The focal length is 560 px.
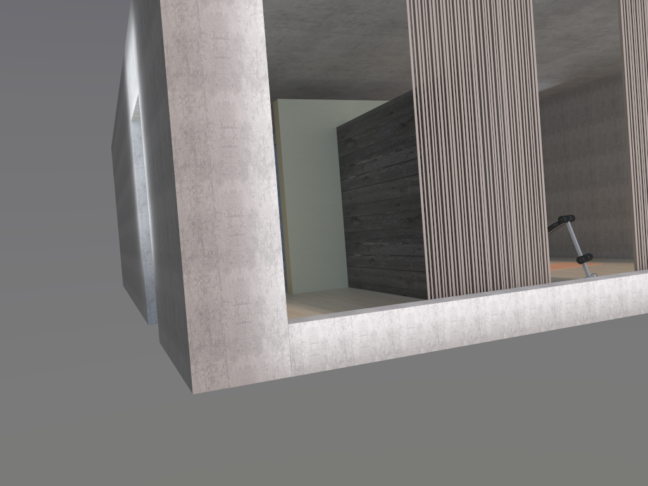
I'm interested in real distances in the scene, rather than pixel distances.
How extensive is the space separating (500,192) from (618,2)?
203 cm

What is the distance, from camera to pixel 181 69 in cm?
307

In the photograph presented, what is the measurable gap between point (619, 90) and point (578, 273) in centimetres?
314

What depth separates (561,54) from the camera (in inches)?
278

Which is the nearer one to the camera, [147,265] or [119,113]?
[147,265]

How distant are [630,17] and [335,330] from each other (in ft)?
12.0

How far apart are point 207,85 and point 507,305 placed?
2.45 metres

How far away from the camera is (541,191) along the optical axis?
14.0ft

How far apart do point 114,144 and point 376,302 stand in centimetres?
645

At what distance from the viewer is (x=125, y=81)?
237 inches

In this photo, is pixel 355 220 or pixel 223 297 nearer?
pixel 223 297

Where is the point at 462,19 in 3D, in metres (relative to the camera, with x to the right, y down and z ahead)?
(0.99, -1.60, 4.02)

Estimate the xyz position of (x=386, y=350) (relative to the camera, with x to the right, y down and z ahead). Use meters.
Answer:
(0.40, 0.68, 3.54)

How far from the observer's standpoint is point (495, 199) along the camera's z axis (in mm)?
4132

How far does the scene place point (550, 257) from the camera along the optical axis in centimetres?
980

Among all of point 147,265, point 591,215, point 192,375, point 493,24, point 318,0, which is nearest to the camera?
point 192,375

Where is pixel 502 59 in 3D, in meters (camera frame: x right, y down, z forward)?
(1.32, -1.36, 4.16)

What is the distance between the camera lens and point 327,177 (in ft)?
24.4

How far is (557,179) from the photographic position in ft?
31.5

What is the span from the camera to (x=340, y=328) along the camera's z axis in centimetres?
342

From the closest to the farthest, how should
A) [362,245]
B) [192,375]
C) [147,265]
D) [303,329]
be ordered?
[192,375]
[303,329]
[147,265]
[362,245]

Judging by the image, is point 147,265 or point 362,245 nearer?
point 147,265

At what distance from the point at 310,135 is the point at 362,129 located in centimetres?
87
